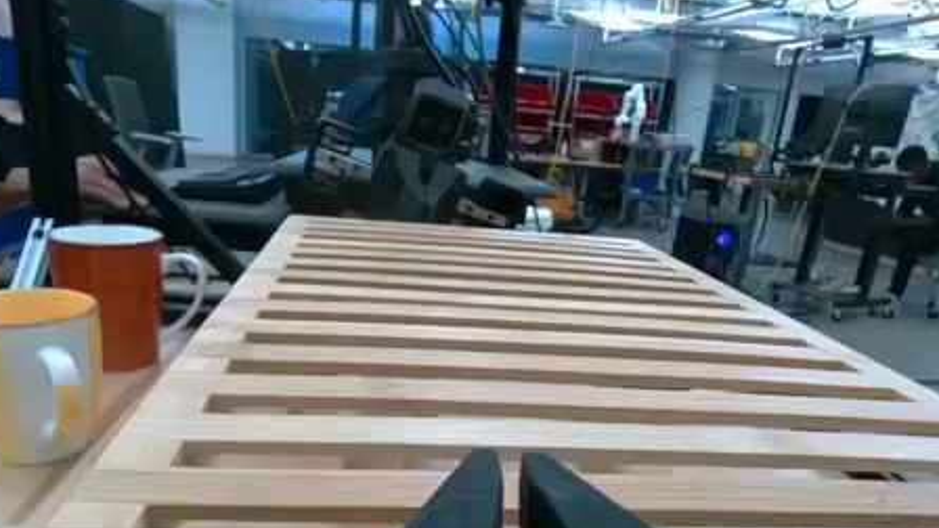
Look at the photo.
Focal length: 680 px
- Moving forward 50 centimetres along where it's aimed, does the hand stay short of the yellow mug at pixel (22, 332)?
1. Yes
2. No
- 2
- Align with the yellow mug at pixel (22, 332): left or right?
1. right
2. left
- 2
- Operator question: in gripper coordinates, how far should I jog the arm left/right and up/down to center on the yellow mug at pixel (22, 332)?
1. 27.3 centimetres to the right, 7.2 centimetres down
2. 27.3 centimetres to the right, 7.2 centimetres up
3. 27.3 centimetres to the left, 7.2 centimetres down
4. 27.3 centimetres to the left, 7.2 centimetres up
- 3
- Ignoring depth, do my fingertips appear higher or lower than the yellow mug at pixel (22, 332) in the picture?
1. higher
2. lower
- 2
